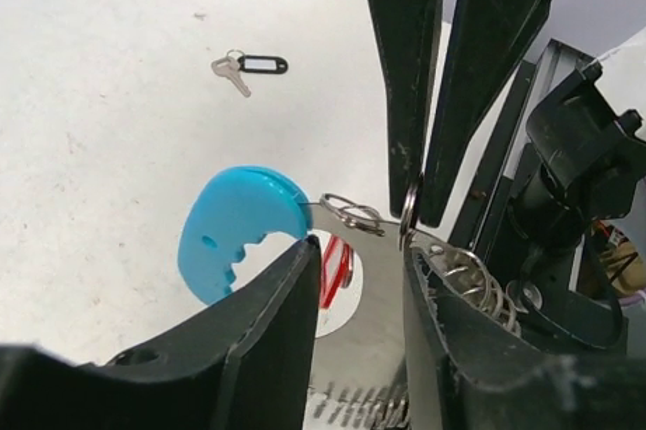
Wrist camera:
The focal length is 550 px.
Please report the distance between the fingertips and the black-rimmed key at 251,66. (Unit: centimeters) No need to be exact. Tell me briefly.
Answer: About 42 cm straight-line.
